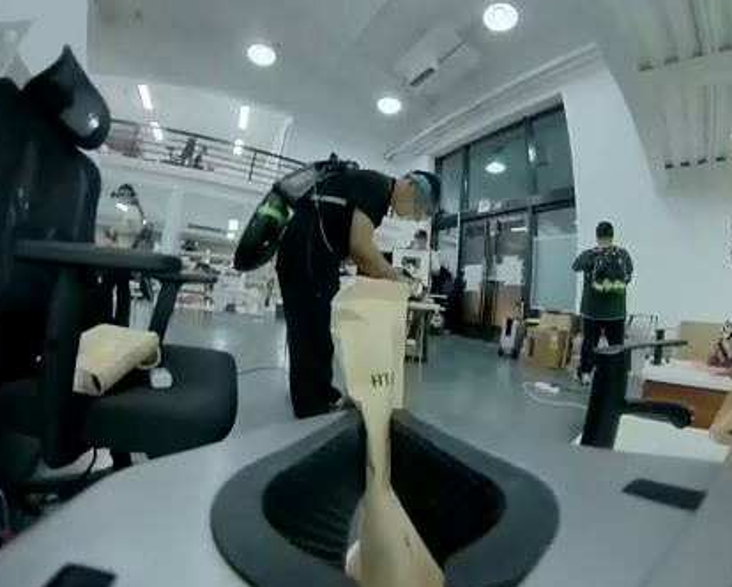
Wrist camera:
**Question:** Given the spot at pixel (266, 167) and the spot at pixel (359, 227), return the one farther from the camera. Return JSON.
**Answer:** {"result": "spot at pixel (266, 167)"}

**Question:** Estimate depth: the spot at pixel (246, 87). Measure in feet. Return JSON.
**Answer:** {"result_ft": 15.8}

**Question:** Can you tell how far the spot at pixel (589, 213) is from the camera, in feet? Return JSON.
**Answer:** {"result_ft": 10.2}

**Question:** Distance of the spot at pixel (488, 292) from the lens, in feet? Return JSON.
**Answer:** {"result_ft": 16.3}

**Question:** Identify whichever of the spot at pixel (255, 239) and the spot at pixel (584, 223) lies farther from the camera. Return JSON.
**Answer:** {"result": "spot at pixel (584, 223)"}

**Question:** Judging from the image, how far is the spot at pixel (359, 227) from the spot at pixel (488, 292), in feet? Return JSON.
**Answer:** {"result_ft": 15.0}

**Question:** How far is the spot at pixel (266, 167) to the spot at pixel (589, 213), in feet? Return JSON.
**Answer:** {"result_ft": 20.5}

